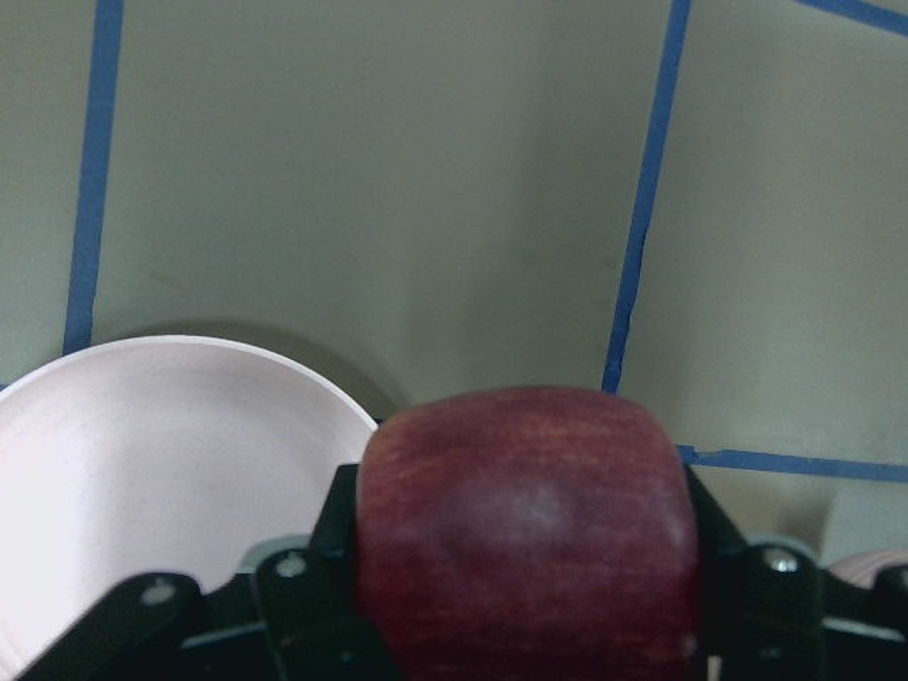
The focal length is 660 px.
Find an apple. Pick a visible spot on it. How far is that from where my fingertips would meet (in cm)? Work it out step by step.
Where the fingertips would meet: at (513, 499), depth ≈ 15.9 cm
Apple: at (528, 528), depth ≈ 11.6 cm
Ahead = object depth − fingertip depth = 11.6 − 15.9 = -4.3 cm
Right of the fingertips ≈ 0.0 cm
Down from the fingertips ≈ -0.5 cm
Distance = √(ahead² + right² + down²) = √((-4.3)² + 0.0² + (-0.5)²) = 4.3 cm
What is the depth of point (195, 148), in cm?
27.2
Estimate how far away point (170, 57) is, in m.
0.266
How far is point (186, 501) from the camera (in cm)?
28.3
